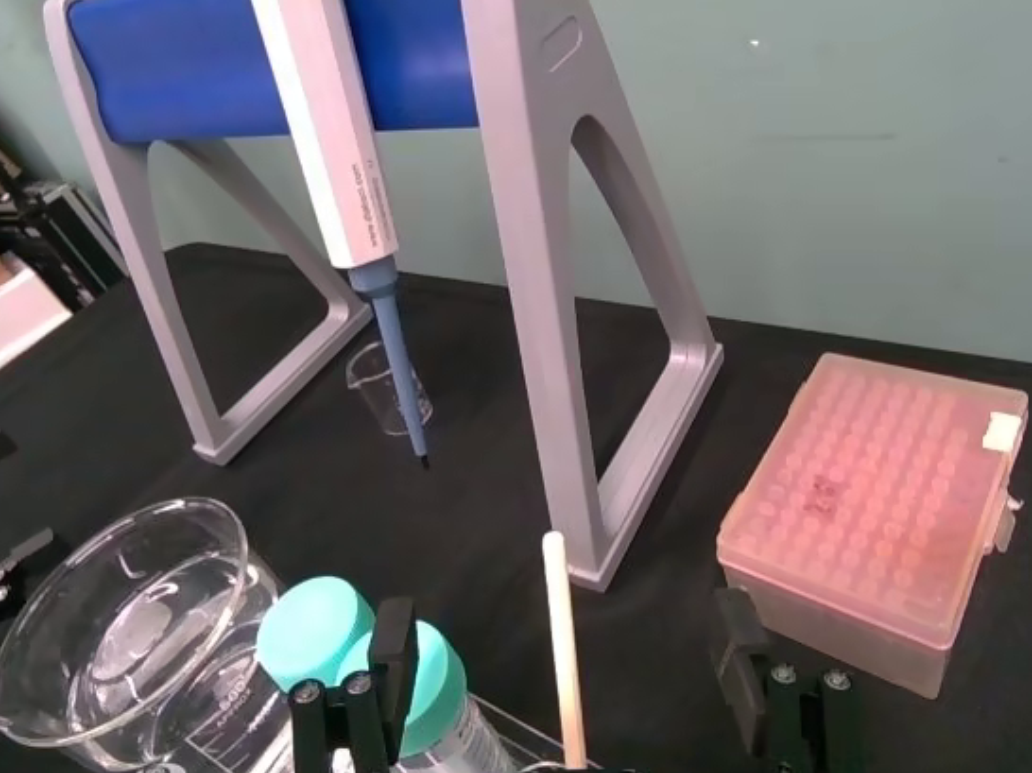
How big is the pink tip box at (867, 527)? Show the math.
Real size ≈ 12.3 cm
Edges: (812, 644), (939, 376)
Size in the image = sqrt((939 - 812)^2 + (644 - 376)^2) = 297 px
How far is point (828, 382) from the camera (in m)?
0.33
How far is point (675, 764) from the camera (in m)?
0.28
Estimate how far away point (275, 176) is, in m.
1.17
